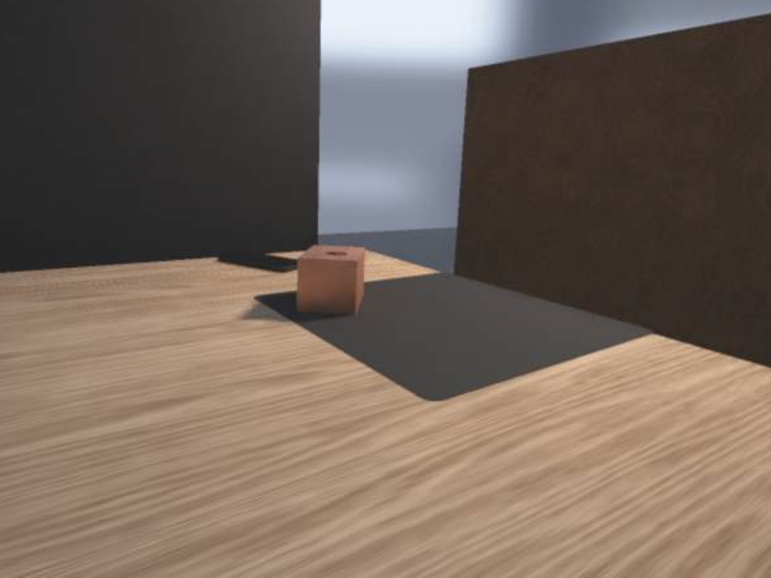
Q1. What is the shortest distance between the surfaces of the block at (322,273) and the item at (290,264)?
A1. approximately 4.7 inches

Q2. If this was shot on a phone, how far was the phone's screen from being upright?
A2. approximately 14°

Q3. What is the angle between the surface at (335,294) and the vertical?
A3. approximately 0°

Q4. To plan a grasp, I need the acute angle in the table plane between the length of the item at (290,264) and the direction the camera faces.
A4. approximately 60°

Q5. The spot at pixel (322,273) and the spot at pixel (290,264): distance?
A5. approximately 9.1 inches

